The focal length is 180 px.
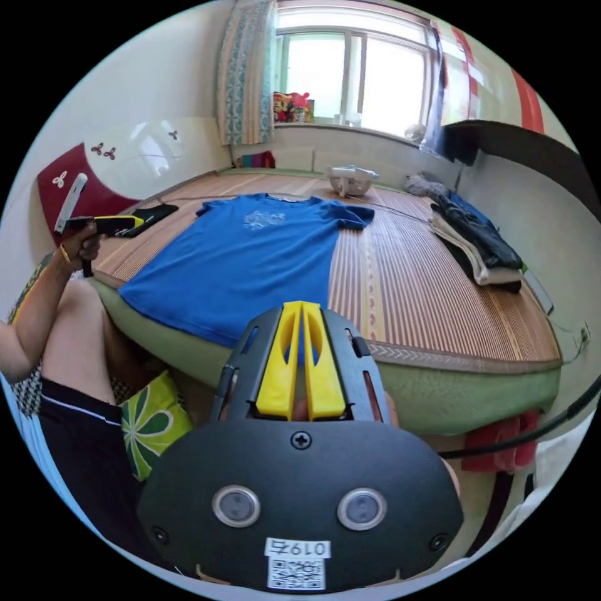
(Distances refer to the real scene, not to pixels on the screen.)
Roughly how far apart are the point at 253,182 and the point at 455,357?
6.991 feet

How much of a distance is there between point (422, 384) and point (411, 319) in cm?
18.3

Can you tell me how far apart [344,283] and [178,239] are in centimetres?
79.8

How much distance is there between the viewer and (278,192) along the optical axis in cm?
122.7

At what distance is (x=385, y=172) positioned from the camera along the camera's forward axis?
2.027 meters

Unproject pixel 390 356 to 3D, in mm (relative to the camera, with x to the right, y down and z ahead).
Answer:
(205, 121, 375)

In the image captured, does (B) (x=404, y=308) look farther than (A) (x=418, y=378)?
Yes

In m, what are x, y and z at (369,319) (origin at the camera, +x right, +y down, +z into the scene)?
(0.175, 0.039, 0.448)

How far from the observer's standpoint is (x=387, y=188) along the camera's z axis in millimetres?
1857

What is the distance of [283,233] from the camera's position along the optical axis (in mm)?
735

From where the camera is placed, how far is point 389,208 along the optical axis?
1.135 meters

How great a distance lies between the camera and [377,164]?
198.2cm

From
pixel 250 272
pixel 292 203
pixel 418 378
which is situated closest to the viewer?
pixel 418 378

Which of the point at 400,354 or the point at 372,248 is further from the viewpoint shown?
the point at 372,248

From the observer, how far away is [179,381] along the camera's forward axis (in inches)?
22.03

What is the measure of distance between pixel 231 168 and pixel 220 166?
34.3 centimetres

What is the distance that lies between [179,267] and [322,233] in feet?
1.988

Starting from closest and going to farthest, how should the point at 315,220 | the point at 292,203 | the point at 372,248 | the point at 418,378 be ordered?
the point at 418,378, the point at 372,248, the point at 315,220, the point at 292,203

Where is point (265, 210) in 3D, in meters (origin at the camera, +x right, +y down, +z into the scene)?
(-0.213, -0.535, 0.903)

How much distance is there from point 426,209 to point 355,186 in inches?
31.10

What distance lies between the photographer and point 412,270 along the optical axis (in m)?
0.600

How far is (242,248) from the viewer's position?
0.647 m

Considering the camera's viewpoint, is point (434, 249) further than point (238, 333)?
Yes
